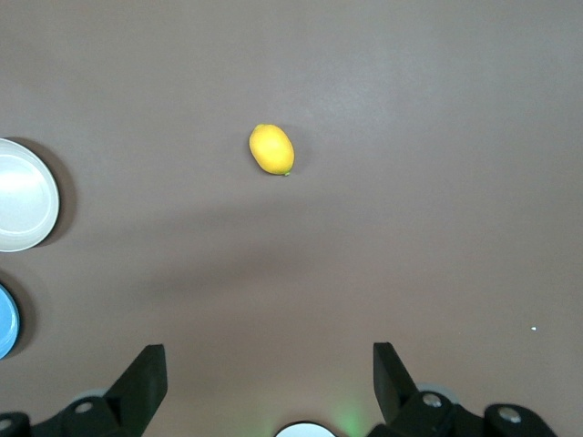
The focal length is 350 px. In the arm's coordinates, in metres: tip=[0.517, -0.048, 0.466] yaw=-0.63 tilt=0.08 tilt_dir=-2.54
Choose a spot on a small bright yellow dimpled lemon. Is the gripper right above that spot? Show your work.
Small bright yellow dimpled lemon: at (270, 145)
Where the gripper would land: (292, 202)
Error right in the image ≈ -0.032 m
Error up in the image ≈ 0.100 m
Image right, in the arm's axes = (cos(yaw), sin(yaw)) = (cos(-0.63), sin(-0.63)) = (0.808, -0.589)
Image up, in the arm's axes = (-sin(yaw), cos(yaw)) = (0.589, 0.808)
Move = error right × image right + error up × image up = -0.032 × (0.808, -0.589) + 0.100 × (0.589, 0.808) = (0.033, 0.100) m
Goal = tip + move = (0.517, -0.048) + (0.033, 0.100) = (0.550, 0.052) m
Length of the move = √(0.033² + 0.100²) = 0.105 m
Lined up (within 0.02 m)? 0.105 ≥ 0.02, so no
